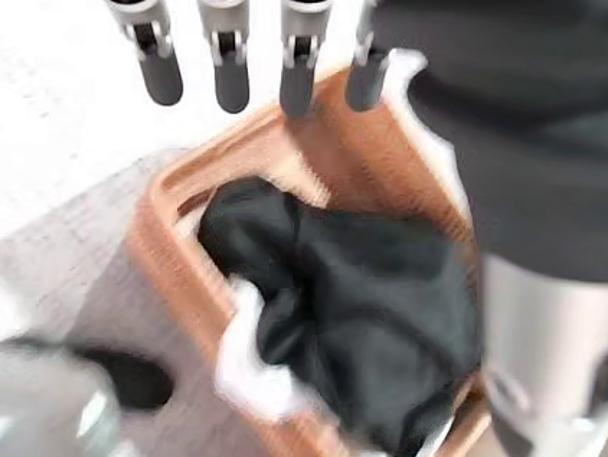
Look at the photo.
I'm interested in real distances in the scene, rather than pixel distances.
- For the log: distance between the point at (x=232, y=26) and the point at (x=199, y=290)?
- Roughly 0.256 m.
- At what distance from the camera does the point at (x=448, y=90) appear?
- Roughly 0.065 m.
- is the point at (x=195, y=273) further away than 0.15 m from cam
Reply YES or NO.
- YES.
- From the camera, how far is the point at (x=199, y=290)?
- Roughly 0.363 m.
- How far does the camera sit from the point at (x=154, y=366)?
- Roughly 0.485 m.
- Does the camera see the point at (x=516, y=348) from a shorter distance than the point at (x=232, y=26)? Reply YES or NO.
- YES.
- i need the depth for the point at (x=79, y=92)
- Roughly 0.557 m.
